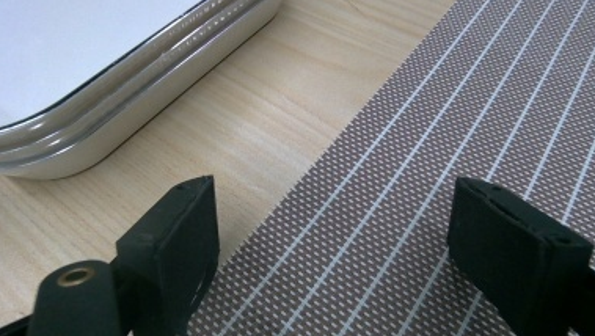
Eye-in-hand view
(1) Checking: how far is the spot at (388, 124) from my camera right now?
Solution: 12.7 centimetres
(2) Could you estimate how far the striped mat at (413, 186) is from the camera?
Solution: 11.4 centimetres
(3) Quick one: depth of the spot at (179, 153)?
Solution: 12.1 centimetres
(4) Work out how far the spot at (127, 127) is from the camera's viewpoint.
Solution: 11.8 centimetres
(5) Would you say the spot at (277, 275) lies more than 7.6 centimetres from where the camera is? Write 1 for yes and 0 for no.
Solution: 1
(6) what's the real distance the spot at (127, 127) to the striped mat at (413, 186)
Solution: 9.9 centimetres
